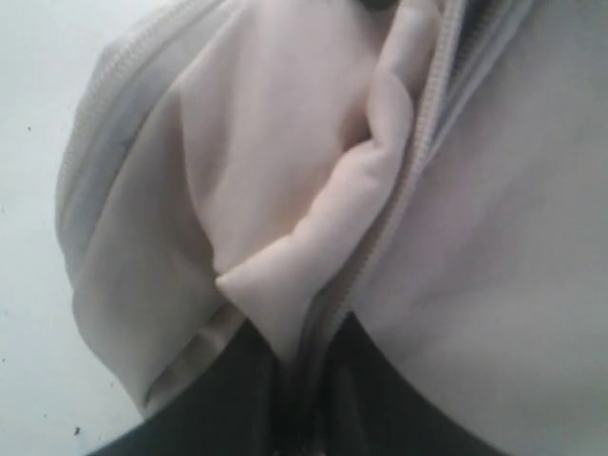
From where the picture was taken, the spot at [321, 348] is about 9 centimetres away.
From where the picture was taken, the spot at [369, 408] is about 7 centimetres away.
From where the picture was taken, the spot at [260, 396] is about 7 centimetres away.
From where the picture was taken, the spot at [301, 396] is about 9 centimetres away.
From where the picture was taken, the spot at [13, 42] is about 25 centimetres away.
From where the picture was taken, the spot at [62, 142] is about 24 centimetres away.
